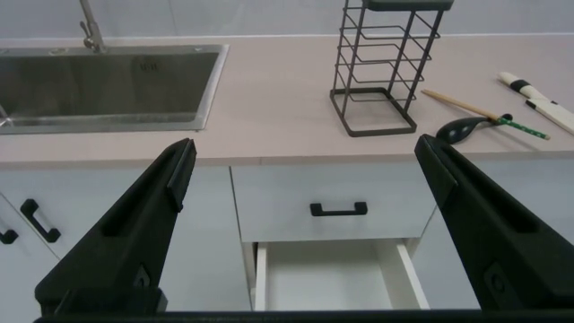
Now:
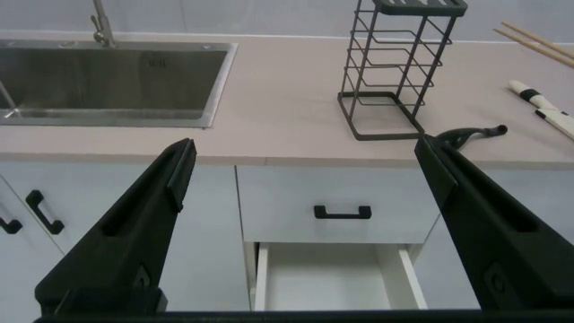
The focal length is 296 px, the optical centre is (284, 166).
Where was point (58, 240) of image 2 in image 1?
[55, 248]
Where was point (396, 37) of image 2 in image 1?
[385, 32]
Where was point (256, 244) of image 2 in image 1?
[255, 244]
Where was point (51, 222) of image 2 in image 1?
[47, 230]
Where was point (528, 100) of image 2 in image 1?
[518, 90]
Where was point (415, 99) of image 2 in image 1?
[406, 93]
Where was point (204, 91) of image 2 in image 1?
[197, 94]
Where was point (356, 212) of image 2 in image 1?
[352, 208]
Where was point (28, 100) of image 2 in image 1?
[20, 109]
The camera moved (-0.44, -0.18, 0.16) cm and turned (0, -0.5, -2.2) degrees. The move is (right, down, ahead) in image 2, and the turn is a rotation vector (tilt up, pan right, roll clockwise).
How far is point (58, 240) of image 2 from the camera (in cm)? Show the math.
In image 1: (55, 248)
Lens distortion: small
Without the rotation = (55, 248) rotated by (0, 0.5, 2.2) degrees = (56, 239)
Parallax in x = 56 - 58 = -2 px, too small to triangulate
Depth ~ 58.7 cm
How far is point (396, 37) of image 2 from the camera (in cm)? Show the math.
In image 1: (385, 32)
Lens distortion: small
Without the rotation = (385, 32) rotated by (0, 0.5, 2.2) degrees = (393, 36)
Parallax in x = 393 - 396 = -3 px, too small to triangulate
Depth ~ 91.9 cm
